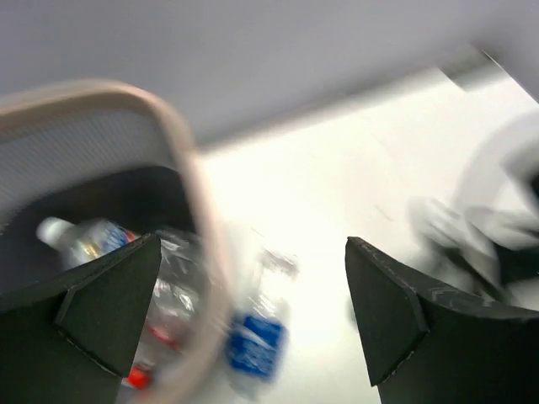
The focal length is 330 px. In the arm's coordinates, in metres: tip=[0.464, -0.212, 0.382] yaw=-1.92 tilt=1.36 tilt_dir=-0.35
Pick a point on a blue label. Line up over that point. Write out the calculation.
Blue label: pixel (257, 337)
Where the gripper would land: (263, 327)
Offset right in the picture ≈ -0.008 m
Offset up in the picture ≈ -0.011 m
Picture right, in the arm's axes = (cos(yaw), sin(yaw)) = (cos(-1.92), sin(-1.92)) = (-0.342, -0.940)
Picture up, in the arm's axes = (-sin(yaw), cos(yaw)) = (0.940, -0.342)
Move = offset right · picture right + offset up · picture up = -0.008 · (-0.342, -0.940) + (-0.011) · (0.940, -0.342) = (-0.008, 0.011) m
Target = tip + move = (0.464, -0.212) + (-0.008, 0.011) = (0.456, -0.201) m
Length of the move = √((-0.008)² + 0.011²) = 0.014 m
Already lined up (within 0.02 m)? 0.014 < 0.02, so yes
